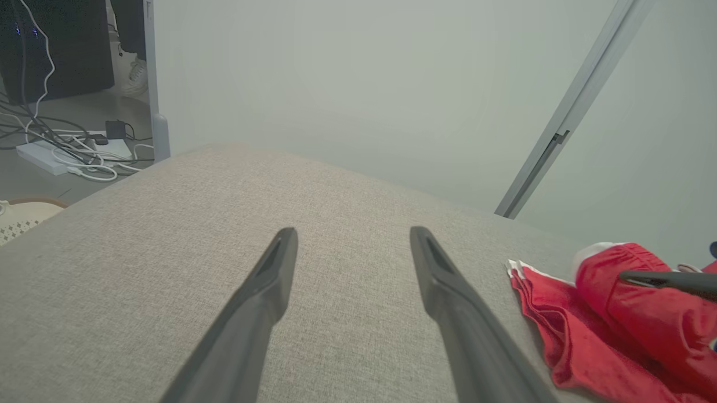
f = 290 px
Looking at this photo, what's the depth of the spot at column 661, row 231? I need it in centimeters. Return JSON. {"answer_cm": 73.9}
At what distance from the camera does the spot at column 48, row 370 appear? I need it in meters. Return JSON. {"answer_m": 0.151}
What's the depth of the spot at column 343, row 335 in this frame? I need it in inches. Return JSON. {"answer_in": 8.2}
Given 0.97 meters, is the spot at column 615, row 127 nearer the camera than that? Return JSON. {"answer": true}
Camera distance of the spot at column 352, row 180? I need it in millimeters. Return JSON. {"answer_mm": 447}
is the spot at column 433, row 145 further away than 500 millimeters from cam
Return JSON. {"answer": true}
